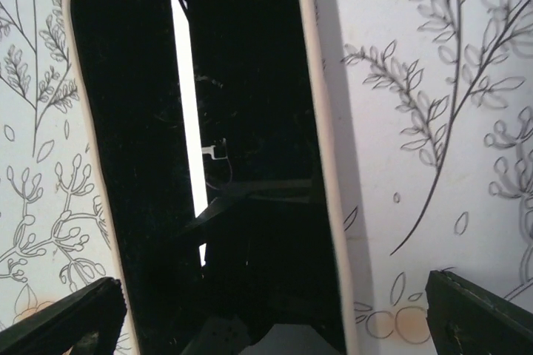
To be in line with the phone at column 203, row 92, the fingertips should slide 25 millimeters left.
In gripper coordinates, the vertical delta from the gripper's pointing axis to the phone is 53 millimeters up.
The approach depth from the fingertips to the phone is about 32 millimeters.
